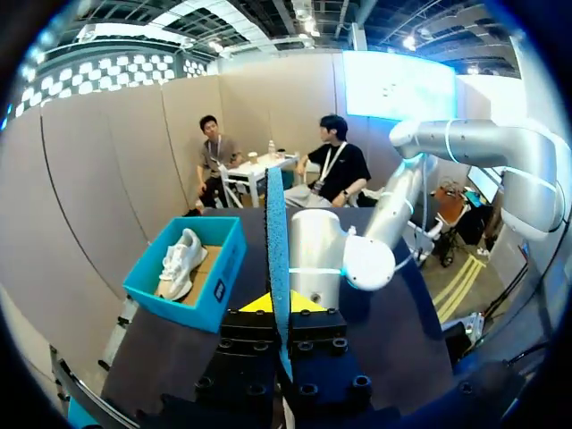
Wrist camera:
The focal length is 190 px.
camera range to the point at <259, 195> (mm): 1664
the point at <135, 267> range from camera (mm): 455
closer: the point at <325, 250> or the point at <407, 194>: point at <325, 250>
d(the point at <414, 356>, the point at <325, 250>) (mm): 395
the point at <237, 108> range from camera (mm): 2000
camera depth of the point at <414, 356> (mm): 298
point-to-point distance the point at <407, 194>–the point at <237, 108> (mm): 2243
